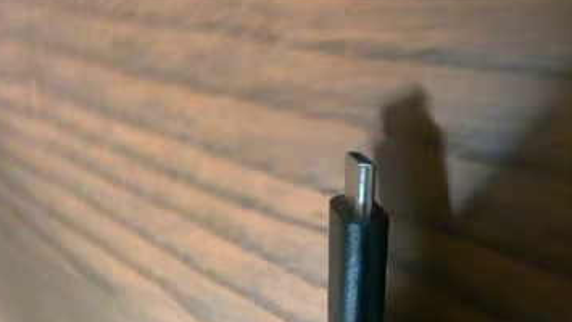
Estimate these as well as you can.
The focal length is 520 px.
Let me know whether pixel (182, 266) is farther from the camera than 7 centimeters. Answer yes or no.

yes

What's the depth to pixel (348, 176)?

approx. 7.4 centimeters

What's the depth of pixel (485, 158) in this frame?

approx. 6.3 centimeters

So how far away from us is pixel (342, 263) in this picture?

approx. 7.2 centimeters

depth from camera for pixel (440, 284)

approx. 7.5 centimeters

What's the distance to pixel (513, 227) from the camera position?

approx. 6.3 centimeters

